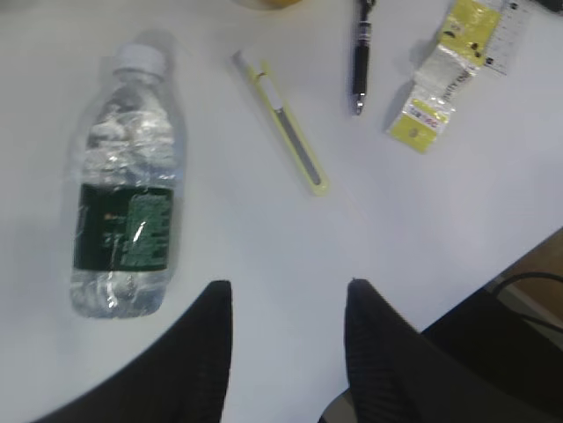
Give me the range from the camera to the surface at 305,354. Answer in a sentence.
Measured from the camera, the surface at 305,354 is 339 mm away.

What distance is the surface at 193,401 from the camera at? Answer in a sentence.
In camera coordinates, the surface at 193,401 has a depth of 77 mm.

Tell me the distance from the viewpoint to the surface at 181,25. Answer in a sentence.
In this image, the depth of the surface at 181,25 is roughly 340 mm.

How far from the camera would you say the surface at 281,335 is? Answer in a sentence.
Along the camera's viewing axis, the surface at 281,335 is 338 mm out.

